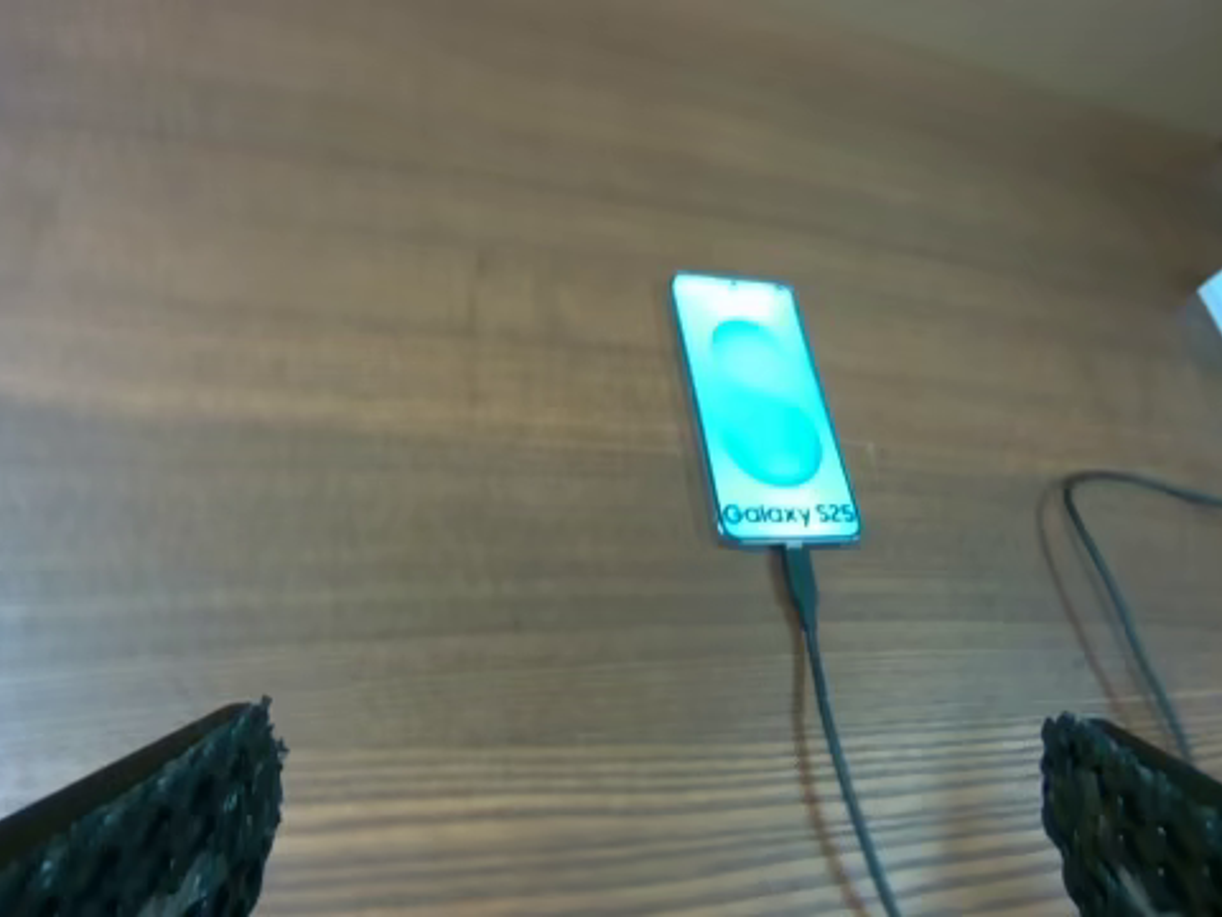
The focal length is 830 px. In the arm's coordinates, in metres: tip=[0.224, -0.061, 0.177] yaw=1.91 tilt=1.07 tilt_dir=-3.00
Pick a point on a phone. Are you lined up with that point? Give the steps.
Phone: at (770, 449)
Spot straight below the gripper: (461, 901)
Error right in the picture ≈ 0.109 m
Error up in the picture ≈ 0.184 m
Picture right, in the arm's axes = (cos(yaw), sin(yaw)) = (cos(1.91), sin(1.91)) = (-0.333, 0.943)
Picture up, in the arm's axes = (-sin(yaw), cos(yaw)) = (-0.943, -0.333)
Move = error right * picture right + error up * picture up = 0.109 * (-0.333, 0.943) + 0.184 * (-0.943, -0.333) = (-0.210, 0.042) m
New position = tip + move = (0.224, -0.061) + (-0.210, 0.042) = (0.014, -0.019) m
Distance to move = sqrt((-0.210)^2 + 0.042^2) = 0.214 m
Lined up (within 0.02 m)? 0.214 >= 0.02, so no
